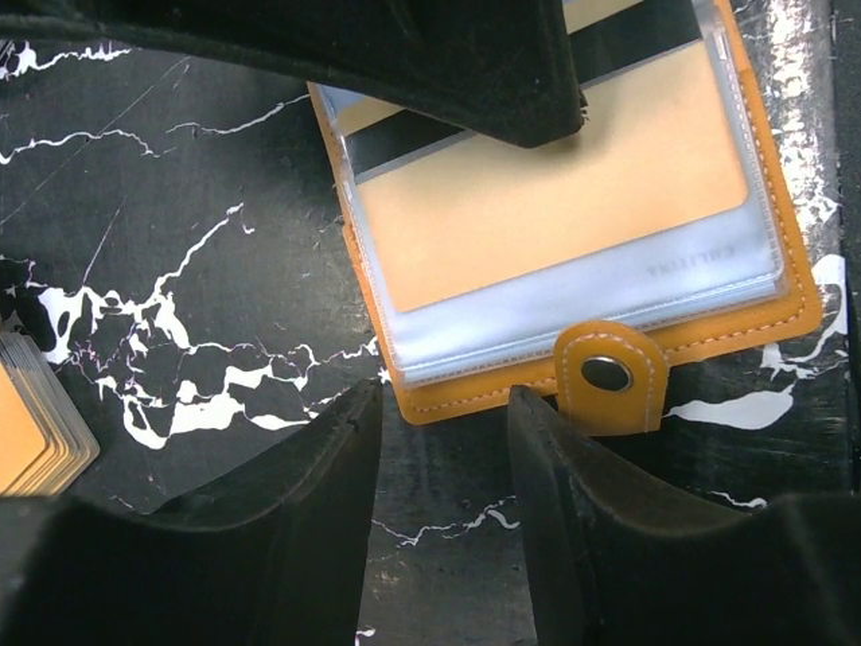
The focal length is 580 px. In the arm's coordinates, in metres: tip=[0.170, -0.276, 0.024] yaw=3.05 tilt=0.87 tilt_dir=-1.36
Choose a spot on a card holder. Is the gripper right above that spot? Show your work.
Card holder: at (467, 342)
Going straight down, the gripper lands at: (443, 396)
Error right in the image ≈ 0.008 m
Error up in the image ≈ 0.015 m
Image right, in the arm's axes = (cos(yaw), sin(yaw)) = (cos(3.05), sin(3.05)) = (-0.996, 0.091)
Image up, in the arm's axes = (-sin(yaw), cos(yaw)) = (-0.091, -0.996)
Move = error right × image right + error up × image up = 0.008 × (-0.996, 0.091) + 0.015 × (-0.091, -0.996) = (-0.009, -0.014) m
Target = tip + move = (0.170, -0.276) + (-0.009, -0.014) = (0.161, -0.290) m
Distance to move = √((-0.009)² + (-0.014)²) = 0.017 m
Lined up (within 0.02 m)? 0.017 < 0.02, so yes
